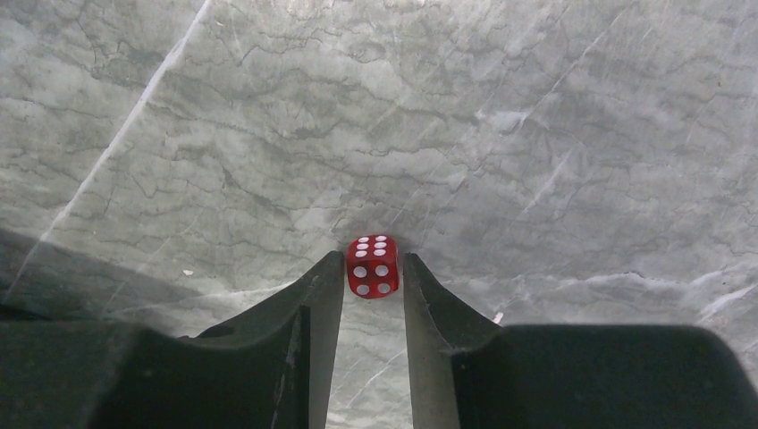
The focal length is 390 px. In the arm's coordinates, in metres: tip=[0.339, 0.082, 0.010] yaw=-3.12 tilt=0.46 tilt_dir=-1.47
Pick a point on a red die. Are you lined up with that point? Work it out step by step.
Red die: pixel (372, 250)
Where the gripper would land: (371, 261)
Offset right in the picture ≈ 0.001 m
Offset up in the picture ≈ 0.009 m
Picture right, in the arm's axes = (cos(yaw), sin(yaw)) = (cos(-3.12), sin(-3.12)) = (-1.000, -0.022)
Picture up, in the arm's axes = (-sin(yaw), cos(yaw)) = (0.022, -1.000)
Move = offset right × picture right + offset up × picture up = 0.001 × (-1.000, -0.022) + 0.009 × (0.022, -1.000) = (-0.001, -0.009) m
Goal = tip + move = (0.339, 0.082) + (-0.001, -0.009) = (0.338, 0.073) m
Distance to move = √((-0.001)² + (-0.009)²) = 0.009 m
Lined up (within 0.02 m)? 0.009 < 0.02, so yes
